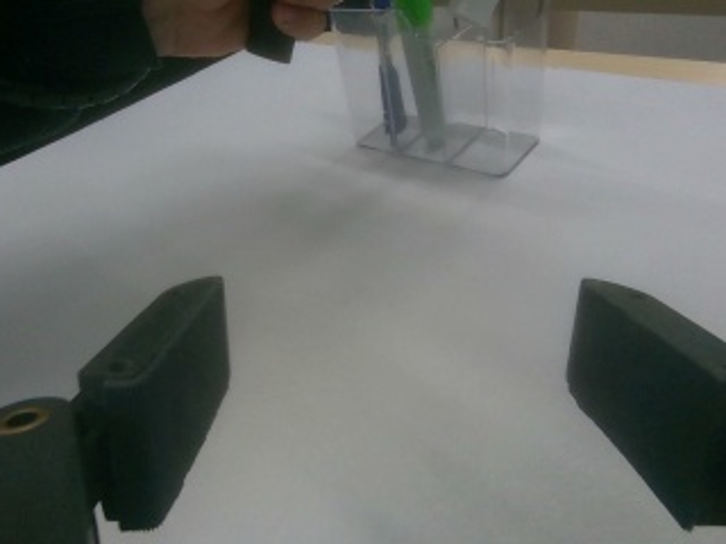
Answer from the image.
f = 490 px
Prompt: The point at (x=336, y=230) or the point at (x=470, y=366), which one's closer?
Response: point at (x=470, y=366)

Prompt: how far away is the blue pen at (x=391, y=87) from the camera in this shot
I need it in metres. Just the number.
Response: 0.327

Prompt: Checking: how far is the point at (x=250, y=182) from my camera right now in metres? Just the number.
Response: 0.371

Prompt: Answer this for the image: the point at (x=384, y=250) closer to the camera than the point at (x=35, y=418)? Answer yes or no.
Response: no

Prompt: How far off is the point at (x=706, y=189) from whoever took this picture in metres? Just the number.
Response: 0.280

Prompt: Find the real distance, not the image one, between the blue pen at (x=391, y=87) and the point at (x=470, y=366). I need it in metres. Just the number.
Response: 0.199

